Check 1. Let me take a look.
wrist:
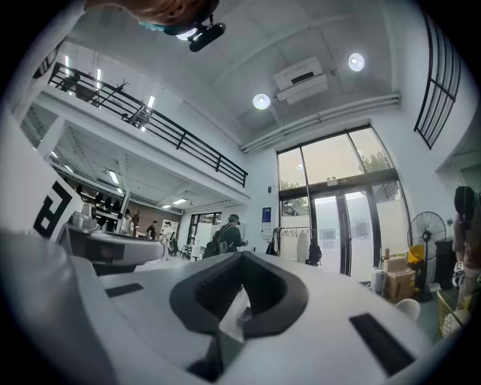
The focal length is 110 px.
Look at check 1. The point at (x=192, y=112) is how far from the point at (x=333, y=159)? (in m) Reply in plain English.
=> The real-world distance between the point at (x=333, y=159) and the point at (x=192, y=112) is approximately 4.74m.
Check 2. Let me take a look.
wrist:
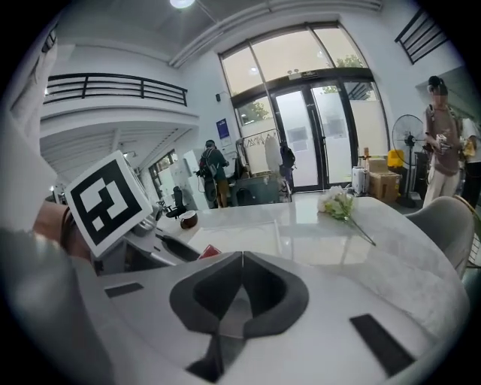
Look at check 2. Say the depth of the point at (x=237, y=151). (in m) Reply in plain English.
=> The point at (x=237, y=151) is at a depth of 2.56m.
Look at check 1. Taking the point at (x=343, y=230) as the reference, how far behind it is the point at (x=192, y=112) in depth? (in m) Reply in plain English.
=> Taking the point at (x=343, y=230) as the reference, the point at (x=192, y=112) is farther away by 0.98m.
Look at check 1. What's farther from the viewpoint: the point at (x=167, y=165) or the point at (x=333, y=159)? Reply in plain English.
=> Of the point at (x=167, y=165) and the point at (x=333, y=159), the more distant from the viewpoint is the point at (x=333, y=159).
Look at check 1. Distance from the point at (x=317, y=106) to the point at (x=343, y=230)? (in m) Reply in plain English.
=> A straight line from the point at (x=343, y=230) to the point at (x=317, y=106) would be 4.18m long.
